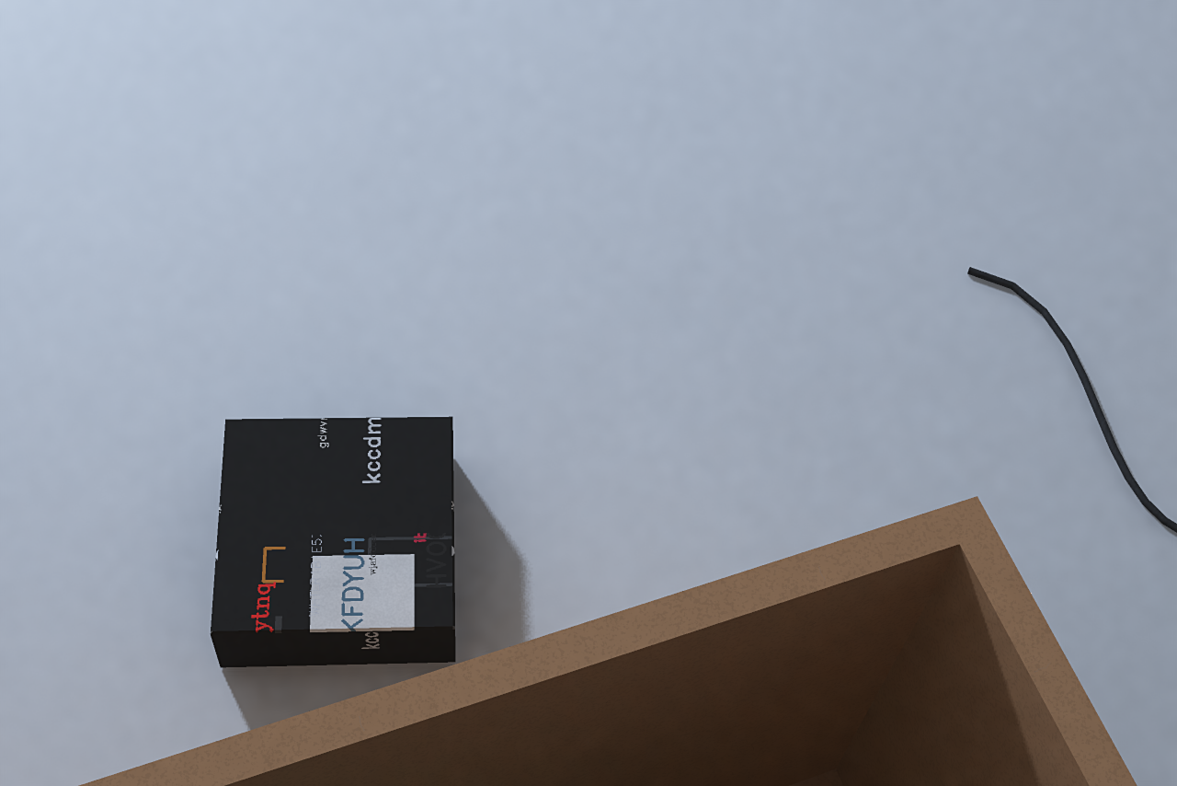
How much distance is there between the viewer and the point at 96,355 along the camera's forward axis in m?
0.64

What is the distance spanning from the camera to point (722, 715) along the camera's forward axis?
47.7 centimetres

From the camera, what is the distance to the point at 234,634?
557mm

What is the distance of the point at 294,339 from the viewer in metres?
0.65

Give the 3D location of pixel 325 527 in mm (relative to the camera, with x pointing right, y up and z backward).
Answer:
(-89, -46, -578)

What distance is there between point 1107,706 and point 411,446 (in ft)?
0.85

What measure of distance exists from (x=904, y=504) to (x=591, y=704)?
0.771 feet

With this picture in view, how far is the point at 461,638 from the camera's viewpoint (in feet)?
1.94

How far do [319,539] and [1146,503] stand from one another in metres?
0.30

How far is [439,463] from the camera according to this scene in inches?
23.38

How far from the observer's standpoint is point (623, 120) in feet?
2.36

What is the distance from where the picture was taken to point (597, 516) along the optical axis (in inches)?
24.40

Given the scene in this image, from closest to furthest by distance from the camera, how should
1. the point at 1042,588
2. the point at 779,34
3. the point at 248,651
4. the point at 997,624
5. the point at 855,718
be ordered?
the point at 997,624 < the point at 855,718 < the point at 248,651 < the point at 1042,588 < the point at 779,34

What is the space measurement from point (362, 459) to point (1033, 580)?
24.5 centimetres

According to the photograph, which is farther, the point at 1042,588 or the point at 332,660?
the point at 1042,588

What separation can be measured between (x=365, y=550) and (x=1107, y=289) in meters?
0.32

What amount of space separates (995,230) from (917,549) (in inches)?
12.01

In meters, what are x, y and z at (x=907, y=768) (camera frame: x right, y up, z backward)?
(0.095, -0.112, -0.508)

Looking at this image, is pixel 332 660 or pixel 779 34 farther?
pixel 779 34

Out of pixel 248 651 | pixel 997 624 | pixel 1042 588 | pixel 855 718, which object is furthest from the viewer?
pixel 1042 588

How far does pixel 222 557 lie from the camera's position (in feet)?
1.87

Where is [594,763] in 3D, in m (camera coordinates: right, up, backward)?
(0.002, -0.102, -0.471)
